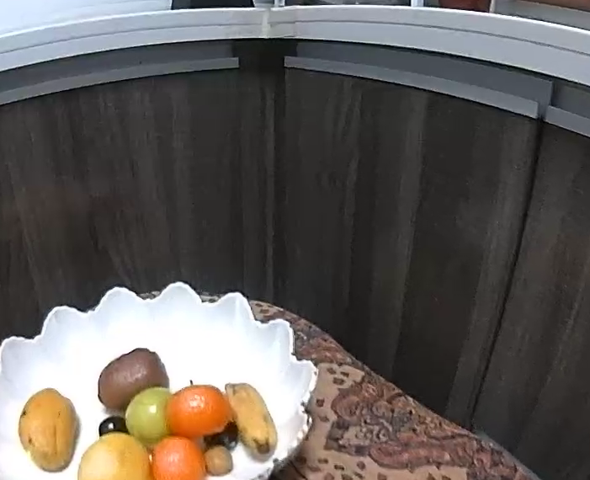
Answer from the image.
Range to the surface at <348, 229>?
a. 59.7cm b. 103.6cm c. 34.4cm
a

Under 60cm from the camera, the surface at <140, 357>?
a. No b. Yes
b

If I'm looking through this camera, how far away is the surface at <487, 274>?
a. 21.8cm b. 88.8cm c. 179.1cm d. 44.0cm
d

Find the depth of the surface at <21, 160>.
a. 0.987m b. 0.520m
b

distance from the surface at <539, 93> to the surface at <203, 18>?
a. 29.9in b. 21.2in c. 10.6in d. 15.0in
d

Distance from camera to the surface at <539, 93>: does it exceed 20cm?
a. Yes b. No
a

